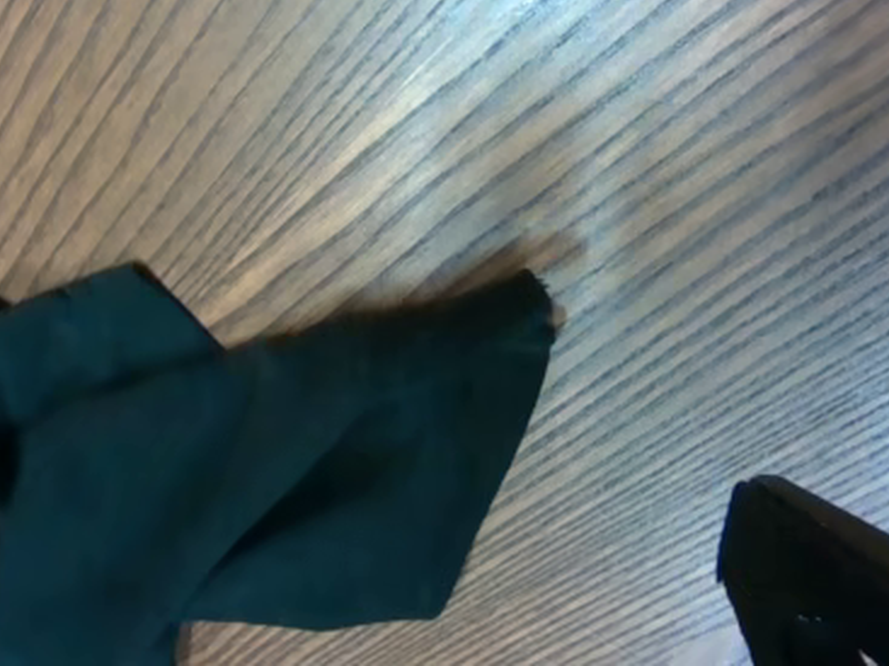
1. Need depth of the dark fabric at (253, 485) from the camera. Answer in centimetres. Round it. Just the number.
23
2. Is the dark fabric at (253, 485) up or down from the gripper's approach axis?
down
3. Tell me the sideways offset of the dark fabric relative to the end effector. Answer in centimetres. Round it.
3 left
